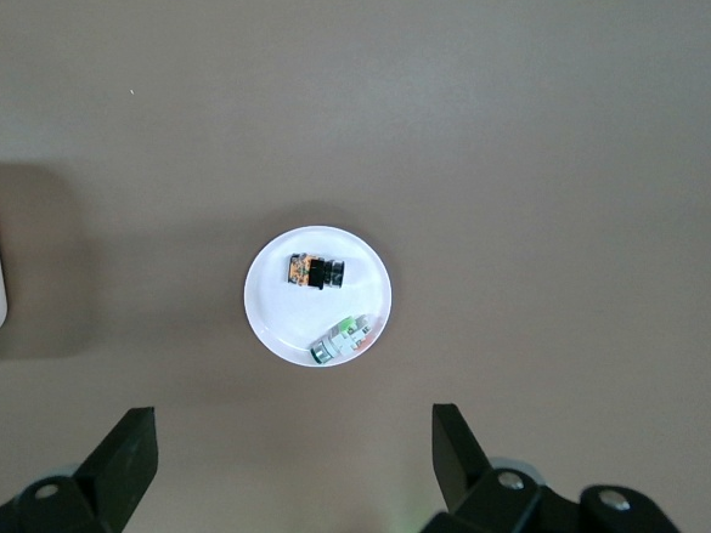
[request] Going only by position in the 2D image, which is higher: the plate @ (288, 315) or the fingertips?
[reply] The plate @ (288, 315).
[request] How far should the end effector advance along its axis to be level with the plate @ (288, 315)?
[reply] 43.8 cm.
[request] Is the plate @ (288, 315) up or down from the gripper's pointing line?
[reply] Down.
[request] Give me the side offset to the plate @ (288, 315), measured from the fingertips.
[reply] Left: 3.1 cm.
